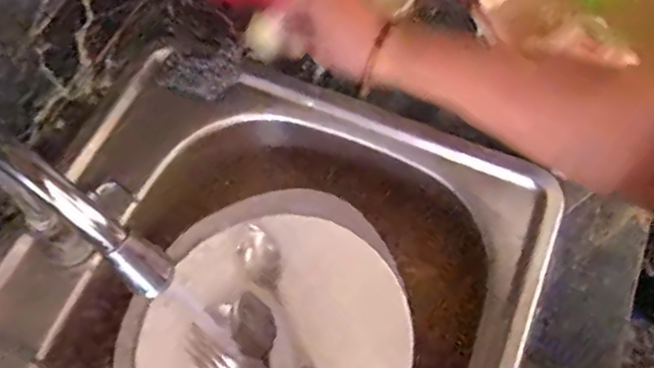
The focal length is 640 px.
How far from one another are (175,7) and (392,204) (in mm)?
332

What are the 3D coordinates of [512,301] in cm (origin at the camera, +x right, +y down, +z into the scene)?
(17.6, 10.9, 59.2)

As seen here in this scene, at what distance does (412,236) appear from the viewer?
64.3 cm

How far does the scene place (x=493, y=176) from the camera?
630 mm

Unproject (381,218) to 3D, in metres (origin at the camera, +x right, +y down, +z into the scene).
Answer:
(0.058, 0.035, 0.654)

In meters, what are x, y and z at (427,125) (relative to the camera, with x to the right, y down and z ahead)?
(0.105, -0.060, 0.646)

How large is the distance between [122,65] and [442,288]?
16.36 inches

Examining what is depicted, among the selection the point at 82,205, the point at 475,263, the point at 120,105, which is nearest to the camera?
the point at 82,205

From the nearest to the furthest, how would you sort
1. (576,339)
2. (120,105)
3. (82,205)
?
(82,205) → (576,339) → (120,105)

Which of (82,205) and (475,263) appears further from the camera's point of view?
(475,263)

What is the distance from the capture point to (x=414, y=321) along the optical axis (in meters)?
0.615

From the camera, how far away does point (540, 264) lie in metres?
0.594

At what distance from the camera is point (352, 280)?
641mm

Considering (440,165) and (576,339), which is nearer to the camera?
(576,339)

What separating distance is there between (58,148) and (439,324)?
0.420 m

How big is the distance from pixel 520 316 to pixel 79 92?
497mm

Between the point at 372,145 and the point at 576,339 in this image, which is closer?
the point at 576,339

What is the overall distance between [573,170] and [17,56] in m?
0.505

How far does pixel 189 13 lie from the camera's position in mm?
738

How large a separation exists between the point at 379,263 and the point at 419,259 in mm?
41

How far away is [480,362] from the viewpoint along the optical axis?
0.589 metres

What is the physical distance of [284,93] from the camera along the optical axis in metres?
0.678

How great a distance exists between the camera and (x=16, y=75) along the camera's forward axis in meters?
0.626
